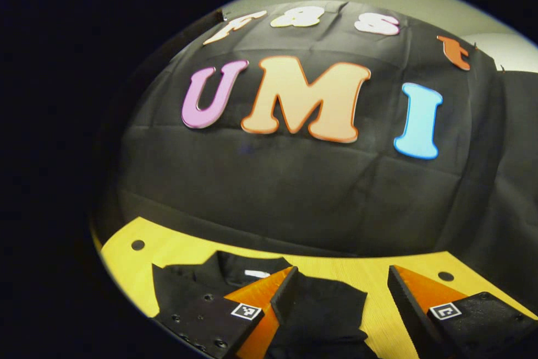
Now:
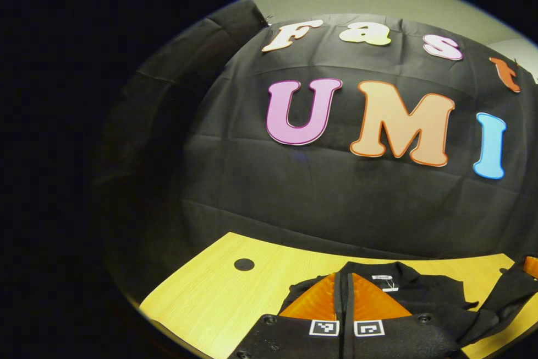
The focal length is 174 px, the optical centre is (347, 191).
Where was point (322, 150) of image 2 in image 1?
[223, 130]
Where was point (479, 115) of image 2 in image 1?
[405, 86]
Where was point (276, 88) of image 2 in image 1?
[196, 76]
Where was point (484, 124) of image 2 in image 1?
[411, 95]
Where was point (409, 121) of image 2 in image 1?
[309, 92]
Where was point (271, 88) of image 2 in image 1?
[193, 76]
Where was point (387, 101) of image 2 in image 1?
[286, 73]
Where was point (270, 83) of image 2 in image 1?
[194, 72]
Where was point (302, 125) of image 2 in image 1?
[207, 107]
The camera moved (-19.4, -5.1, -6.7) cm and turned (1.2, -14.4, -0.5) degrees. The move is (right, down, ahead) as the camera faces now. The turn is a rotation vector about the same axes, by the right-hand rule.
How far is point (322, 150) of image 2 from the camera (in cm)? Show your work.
Same point in image 1: (223, 130)
Lens distortion: too large to triangulate
Estimated depth: about 53.3 cm
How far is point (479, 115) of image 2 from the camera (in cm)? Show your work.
Same point in image 1: (405, 86)
Lens distortion: too large to triangulate
Estimated depth: about 43.8 cm
